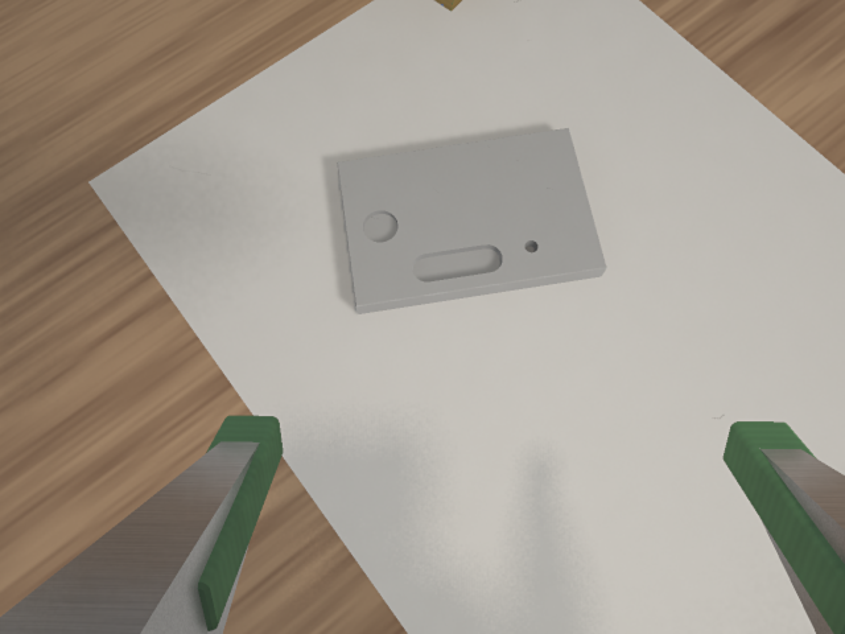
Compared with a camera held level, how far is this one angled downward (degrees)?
about 72 degrees
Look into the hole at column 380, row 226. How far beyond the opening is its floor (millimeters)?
about 3 mm
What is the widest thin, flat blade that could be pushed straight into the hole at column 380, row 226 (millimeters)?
about 15 mm
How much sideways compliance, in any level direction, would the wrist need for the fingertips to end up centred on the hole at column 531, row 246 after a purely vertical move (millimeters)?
about 96 mm
